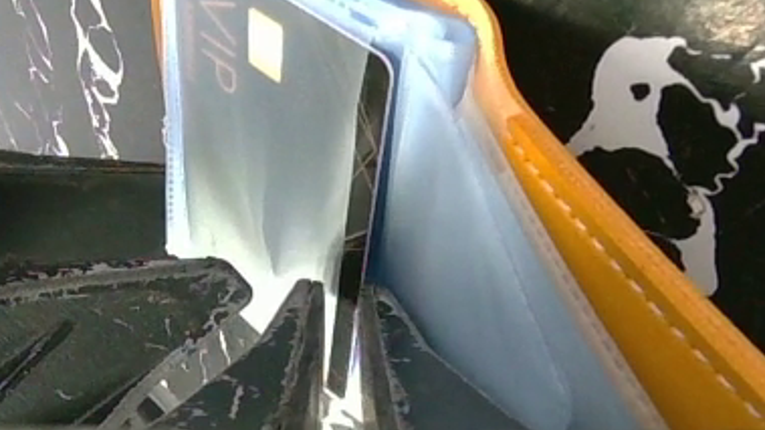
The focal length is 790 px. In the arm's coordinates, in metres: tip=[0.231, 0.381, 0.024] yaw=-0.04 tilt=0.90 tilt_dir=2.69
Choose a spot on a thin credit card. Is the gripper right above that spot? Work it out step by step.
Thin credit card: at (285, 99)
Going straight down, the gripper lands at: (343, 303)
Offset right in the picture ≈ -0.013 m
Offset up in the picture ≈ 0.039 m
Picture right, in the arm's axes = (cos(yaw), sin(yaw)) = (cos(-0.04), sin(-0.04)) = (0.999, -0.040)
Picture up, in the arm's axes = (-sin(yaw), cos(yaw)) = (0.040, 0.999)
Move = offset right · picture right + offset up · picture up = -0.013 · (0.999, -0.040) + 0.039 · (0.040, 0.999) = (-0.011, 0.039) m
Target = tip + move = (0.231, 0.381) + (-0.011, 0.039) = (0.220, 0.420) m
Distance to move = √((-0.011)² + 0.039²) = 0.041 m
Lined up (within 0.02 m)? 0.041 ≥ 0.02, so no
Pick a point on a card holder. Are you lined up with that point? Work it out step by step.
Card holder: at (705, 382)
Going straight down, the gripper lands at: (343, 303)
Offset right in the picture ≈ 0.067 m
Offset up in the picture ≈ 0.032 m, after correcting for the viewing angle (in raw pixels, the point is below the landing spot)
Picture right, in the arm's axes = (cos(yaw), sin(yaw)) = (cos(-0.04), sin(-0.04)) = (0.999, -0.040)
Picture up, in the arm's axes = (-sin(yaw), cos(yaw)) = (0.040, 0.999)
Move = offset right · picture right + offset up · picture up = 0.067 · (0.999, -0.040) + 0.032 · (0.040, 0.999) = (0.068, 0.029) m
Target = tip + move = (0.231, 0.381) + (0.068, 0.029) = (0.299, 0.410) m
Distance to move = √(0.068² + 0.029²) = 0.074 m
Lined up (within 0.02 m)? 0.074 ≥ 0.02, so no
